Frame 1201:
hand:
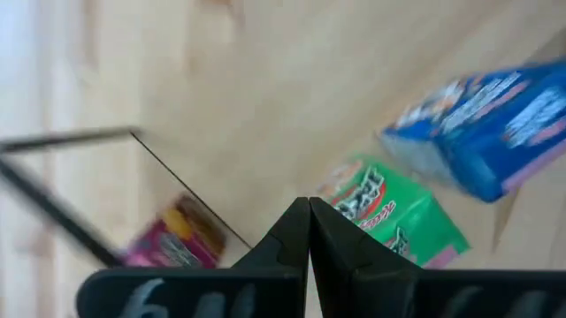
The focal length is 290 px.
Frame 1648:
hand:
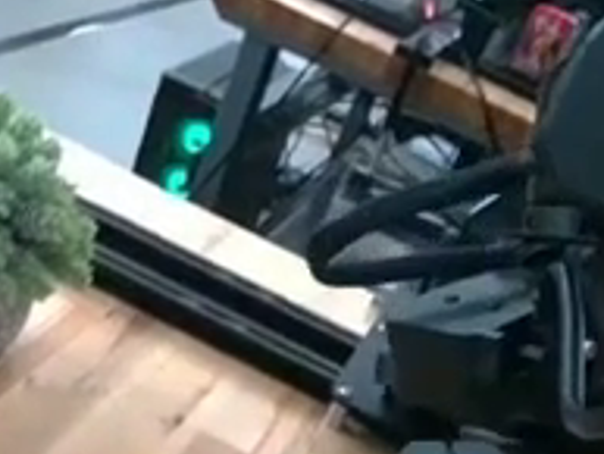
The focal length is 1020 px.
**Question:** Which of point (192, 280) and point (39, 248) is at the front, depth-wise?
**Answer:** point (39, 248)

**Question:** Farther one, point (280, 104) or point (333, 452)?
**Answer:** point (280, 104)

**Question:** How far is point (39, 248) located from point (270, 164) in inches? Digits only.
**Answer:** 70.6

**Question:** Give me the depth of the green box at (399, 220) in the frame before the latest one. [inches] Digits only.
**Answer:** 6.1

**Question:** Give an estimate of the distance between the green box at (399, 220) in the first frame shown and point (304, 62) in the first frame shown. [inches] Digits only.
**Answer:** 6.3

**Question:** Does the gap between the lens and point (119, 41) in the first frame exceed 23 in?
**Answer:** No.

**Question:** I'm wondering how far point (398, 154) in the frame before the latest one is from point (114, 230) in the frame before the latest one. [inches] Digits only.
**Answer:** 12.2

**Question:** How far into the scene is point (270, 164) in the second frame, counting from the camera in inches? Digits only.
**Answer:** 92.3

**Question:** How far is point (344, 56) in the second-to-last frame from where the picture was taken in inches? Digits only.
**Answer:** 10.0

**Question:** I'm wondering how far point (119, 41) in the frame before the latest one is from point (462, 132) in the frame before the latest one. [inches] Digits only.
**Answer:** 12.4

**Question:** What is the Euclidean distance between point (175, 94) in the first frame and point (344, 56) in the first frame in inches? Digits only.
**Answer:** 6.0

